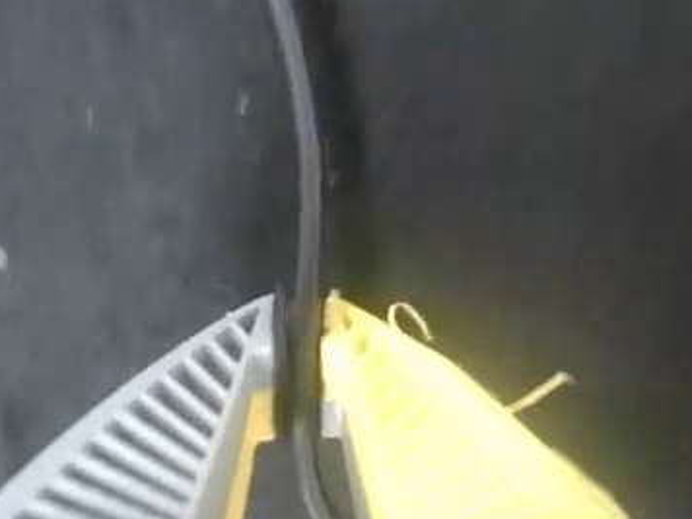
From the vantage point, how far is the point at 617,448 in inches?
5.11

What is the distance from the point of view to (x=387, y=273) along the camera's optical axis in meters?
0.119

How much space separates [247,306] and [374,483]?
3.4 cm

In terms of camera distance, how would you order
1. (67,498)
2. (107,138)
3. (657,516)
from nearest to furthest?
(67,498) < (107,138) < (657,516)

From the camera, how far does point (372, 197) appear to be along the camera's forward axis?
0.115 metres

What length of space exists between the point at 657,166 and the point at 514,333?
0.030 m

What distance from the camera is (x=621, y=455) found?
13.0 cm

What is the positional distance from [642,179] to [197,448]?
66 millimetres

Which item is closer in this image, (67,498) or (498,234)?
(67,498)

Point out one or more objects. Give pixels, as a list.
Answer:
- thin black cable [296, 98]

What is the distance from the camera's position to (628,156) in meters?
0.114

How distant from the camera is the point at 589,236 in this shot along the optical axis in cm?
11.8

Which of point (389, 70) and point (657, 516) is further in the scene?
point (657, 516)

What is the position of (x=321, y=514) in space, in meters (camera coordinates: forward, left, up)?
(0.125, 0.003, -0.035)

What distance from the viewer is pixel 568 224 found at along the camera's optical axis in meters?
0.117

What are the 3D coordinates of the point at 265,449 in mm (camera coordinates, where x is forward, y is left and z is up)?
(125, 11, -26)

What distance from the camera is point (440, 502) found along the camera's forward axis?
9.0 centimetres
